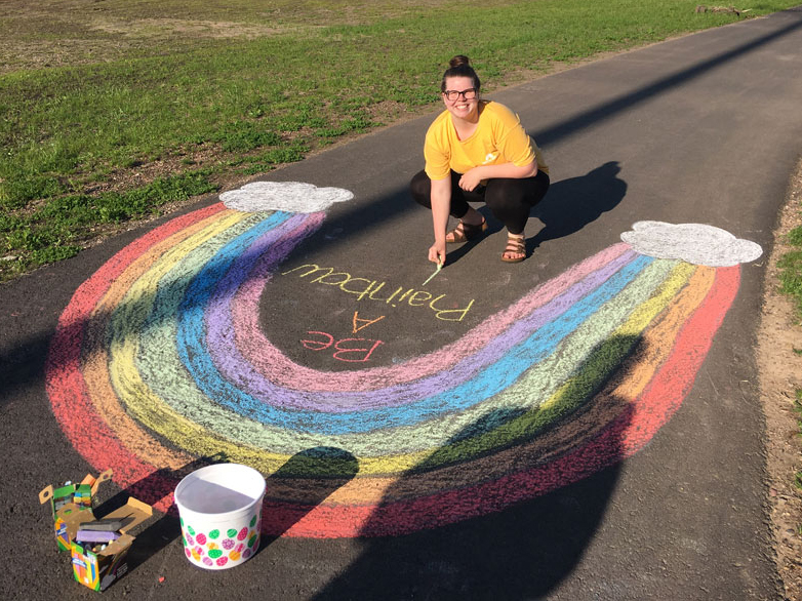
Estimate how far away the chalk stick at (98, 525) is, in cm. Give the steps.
Opposite edges: (79, 525), (123, 525)
Real span ≈ 15.1 cm
Apparent span = 123 - 79 = 44 px
Focal length ≈ 700 px
Distance from the camera = focal length * real span / apparent span = 700 * 15.1 / 44 = 240.2 cm
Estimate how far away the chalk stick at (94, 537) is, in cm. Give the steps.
Opposite edges: (76, 535), (119, 536)
Real span ≈ 14.6 cm
Apparent span = sqrt((119 - 76)^2 + (536 - 535)^2) = 43 px
Distance from the camera = focal length * real span / apparent span = 700 * 14.6 / 43 = 237.7 cm
